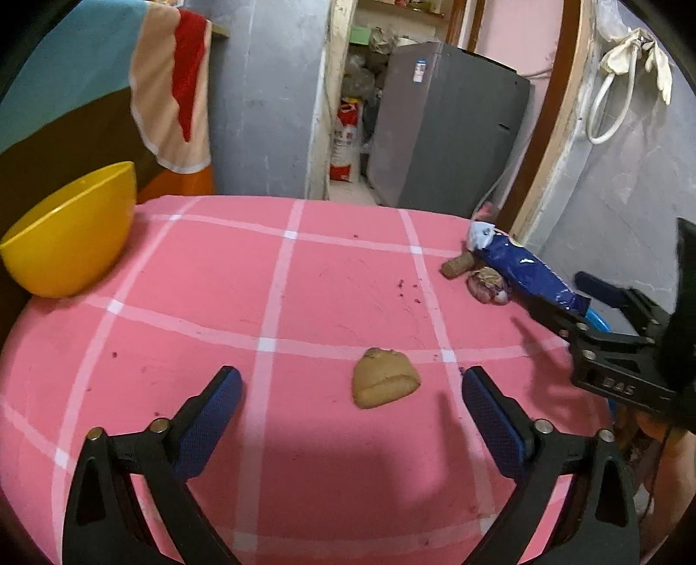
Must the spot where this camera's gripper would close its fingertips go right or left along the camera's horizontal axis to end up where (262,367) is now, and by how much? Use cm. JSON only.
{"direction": "left", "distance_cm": 4.4}

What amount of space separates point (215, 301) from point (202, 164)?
34.5 centimetres

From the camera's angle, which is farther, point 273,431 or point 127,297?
point 127,297

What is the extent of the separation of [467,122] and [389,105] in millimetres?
398

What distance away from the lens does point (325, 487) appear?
89mm

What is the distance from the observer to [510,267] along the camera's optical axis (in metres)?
0.18

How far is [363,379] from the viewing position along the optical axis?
0.12 metres

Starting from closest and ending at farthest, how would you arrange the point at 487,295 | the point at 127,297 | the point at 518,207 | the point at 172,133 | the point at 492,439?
the point at 492,439 < the point at 127,297 < the point at 487,295 < the point at 172,133 < the point at 518,207

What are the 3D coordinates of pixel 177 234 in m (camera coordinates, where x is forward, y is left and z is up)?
(0.175, 0.136, 0.047)

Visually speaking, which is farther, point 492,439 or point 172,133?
point 172,133

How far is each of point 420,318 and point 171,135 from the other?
40.1 centimetres

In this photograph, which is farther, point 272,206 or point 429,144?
point 429,144

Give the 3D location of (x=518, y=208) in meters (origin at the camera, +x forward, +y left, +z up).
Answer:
(0.765, -0.590, 0.297)

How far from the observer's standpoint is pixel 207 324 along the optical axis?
0.14 metres

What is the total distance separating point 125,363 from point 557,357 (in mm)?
272

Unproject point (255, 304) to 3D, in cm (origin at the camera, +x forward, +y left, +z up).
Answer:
(15.5, 5.7, -0.7)

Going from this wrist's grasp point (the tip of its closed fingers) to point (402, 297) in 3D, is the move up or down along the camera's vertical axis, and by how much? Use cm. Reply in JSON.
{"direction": "up", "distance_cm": 3.2}

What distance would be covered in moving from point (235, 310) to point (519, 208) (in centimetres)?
94.8

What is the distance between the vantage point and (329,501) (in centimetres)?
8.4

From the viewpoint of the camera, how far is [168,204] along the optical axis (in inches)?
8.05

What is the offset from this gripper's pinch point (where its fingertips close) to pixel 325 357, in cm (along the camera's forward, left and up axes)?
(0.8, 1.3, 0.1)

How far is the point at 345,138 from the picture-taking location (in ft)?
4.21

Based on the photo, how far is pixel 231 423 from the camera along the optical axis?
0.10 metres

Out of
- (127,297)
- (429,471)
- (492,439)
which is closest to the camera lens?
(492,439)

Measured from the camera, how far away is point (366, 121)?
1281mm

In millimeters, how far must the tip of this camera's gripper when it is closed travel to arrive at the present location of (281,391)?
37

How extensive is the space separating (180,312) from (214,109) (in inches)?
20.92
